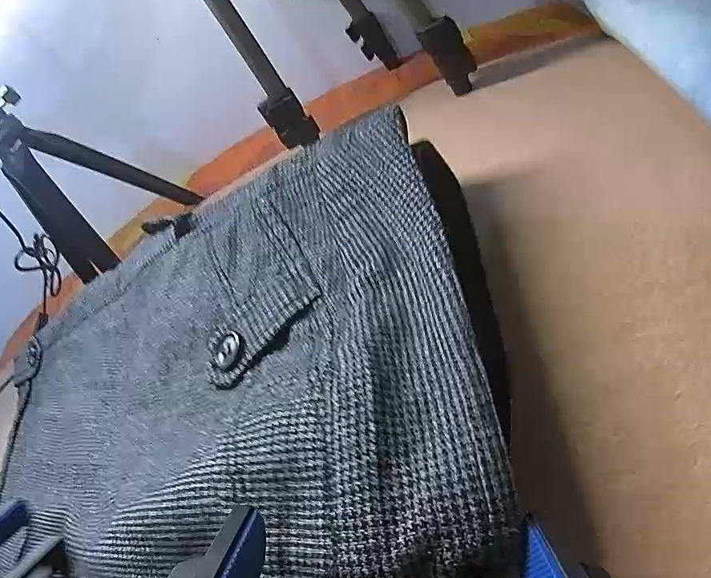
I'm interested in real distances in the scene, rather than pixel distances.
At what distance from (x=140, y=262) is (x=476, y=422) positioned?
249 mm

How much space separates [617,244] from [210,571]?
17.5cm

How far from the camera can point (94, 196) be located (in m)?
0.47

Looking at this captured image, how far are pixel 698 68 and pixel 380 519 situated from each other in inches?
8.35

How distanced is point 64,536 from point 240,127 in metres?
0.36

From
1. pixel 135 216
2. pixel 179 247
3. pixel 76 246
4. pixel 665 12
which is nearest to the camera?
pixel 665 12

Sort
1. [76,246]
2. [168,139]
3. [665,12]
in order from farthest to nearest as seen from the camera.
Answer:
[168,139], [76,246], [665,12]

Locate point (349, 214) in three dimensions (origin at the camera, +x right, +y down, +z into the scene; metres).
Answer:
(-0.003, -0.031, 0.206)

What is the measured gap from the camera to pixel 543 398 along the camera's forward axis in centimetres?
15.1

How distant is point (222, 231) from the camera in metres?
0.26

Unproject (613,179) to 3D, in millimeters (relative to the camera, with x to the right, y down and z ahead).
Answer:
(111, -52, 192)

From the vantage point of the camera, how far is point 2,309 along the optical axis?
589 mm

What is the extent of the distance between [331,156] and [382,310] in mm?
101

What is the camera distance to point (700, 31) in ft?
0.53

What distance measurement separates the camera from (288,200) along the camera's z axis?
9.26 inches

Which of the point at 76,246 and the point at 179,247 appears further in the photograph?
the point at 76,246

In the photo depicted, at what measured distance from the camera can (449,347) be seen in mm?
134

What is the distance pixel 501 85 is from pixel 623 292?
0.573 ft

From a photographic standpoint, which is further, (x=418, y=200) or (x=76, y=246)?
(x=76, y=246)

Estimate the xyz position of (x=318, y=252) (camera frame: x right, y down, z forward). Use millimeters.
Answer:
(-15, -15, 208)

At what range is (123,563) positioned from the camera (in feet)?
0.51

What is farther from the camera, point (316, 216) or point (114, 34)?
point (114, 34)

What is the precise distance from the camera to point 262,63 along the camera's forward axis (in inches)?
11.44
